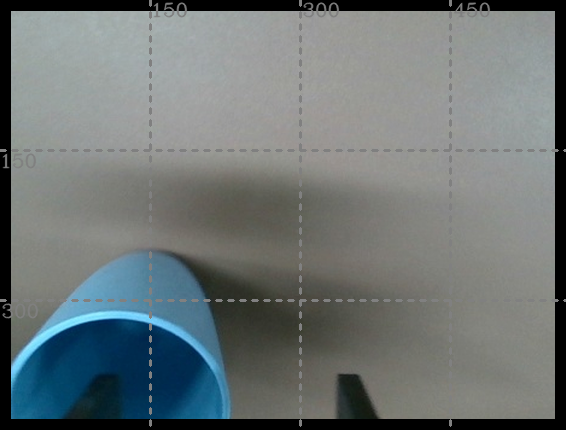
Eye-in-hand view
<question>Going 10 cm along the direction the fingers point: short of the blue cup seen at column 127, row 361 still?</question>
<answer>no</answer>
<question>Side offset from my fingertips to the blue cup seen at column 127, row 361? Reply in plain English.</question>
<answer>The lateral move that lines the hand up with the blue cup seen at column 127, row 361 is 5.6 cm to the left.</answer>
